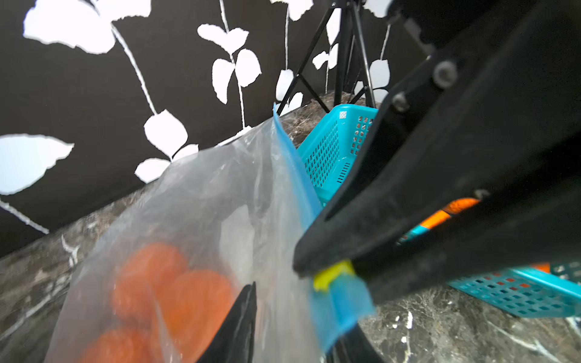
Prompt: I need to line up with the yellow slider seen at (x=333, y=276). How far sideways in centimetres?
Response: Right: 1.2 cm

Prompt: How big a vertical shift, in the gripper's frame, aims the gripper at the yellow slider seen at (x=333, y=276) in centimetres?
Response: Up: 4.2 cm

